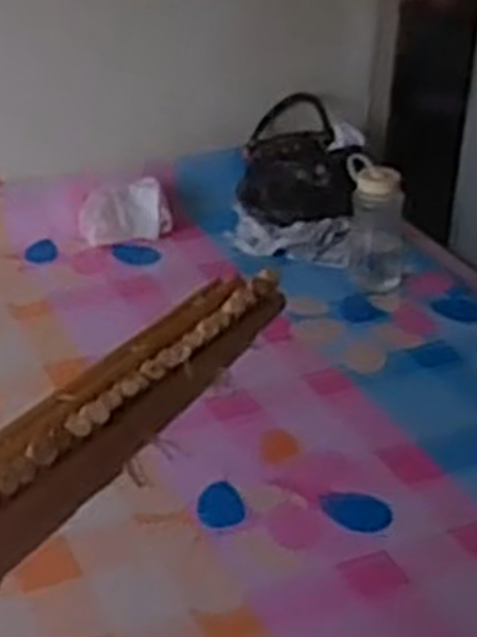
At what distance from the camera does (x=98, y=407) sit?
14.29 inches

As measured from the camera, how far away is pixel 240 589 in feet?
3.805

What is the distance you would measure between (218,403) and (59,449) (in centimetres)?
111.5

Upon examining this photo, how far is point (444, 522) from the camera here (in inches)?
49.43

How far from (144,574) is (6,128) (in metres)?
0.938

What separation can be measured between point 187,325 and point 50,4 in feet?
4.990

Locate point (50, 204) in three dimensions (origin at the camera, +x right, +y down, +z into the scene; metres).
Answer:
(-0.295, -0.177, 1.783)

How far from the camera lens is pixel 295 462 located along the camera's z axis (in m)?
1.352

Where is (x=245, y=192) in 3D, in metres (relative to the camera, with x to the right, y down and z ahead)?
(0.011, -0.200, 1.821)

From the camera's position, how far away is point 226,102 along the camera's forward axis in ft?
6.210

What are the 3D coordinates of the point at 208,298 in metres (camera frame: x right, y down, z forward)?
(-0.011, -0.007, 0.416)

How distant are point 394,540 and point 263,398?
31.8 centimetres

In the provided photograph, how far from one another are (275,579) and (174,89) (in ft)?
3.210

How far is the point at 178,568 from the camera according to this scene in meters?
1.194

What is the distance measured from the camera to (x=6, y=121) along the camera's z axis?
6.120 feet

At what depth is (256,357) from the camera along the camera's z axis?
153.8 cm

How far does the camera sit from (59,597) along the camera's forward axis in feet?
3.791
